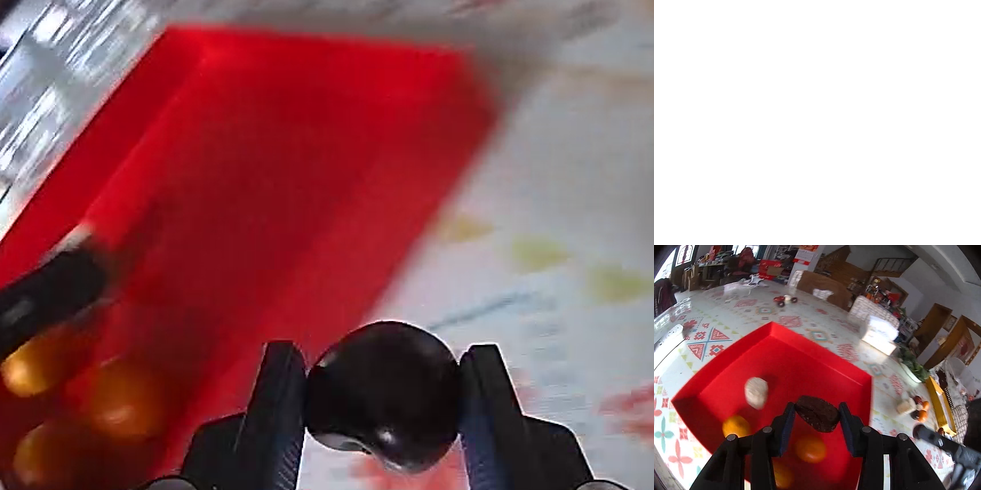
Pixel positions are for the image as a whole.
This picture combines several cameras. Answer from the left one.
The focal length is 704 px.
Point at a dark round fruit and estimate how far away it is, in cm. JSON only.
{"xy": [386, 404], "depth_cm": 10.9}
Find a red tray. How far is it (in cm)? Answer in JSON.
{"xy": [317, 124], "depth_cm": 31.0}
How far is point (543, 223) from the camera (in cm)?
21.9
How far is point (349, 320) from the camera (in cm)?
22.5
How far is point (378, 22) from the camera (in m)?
0.343
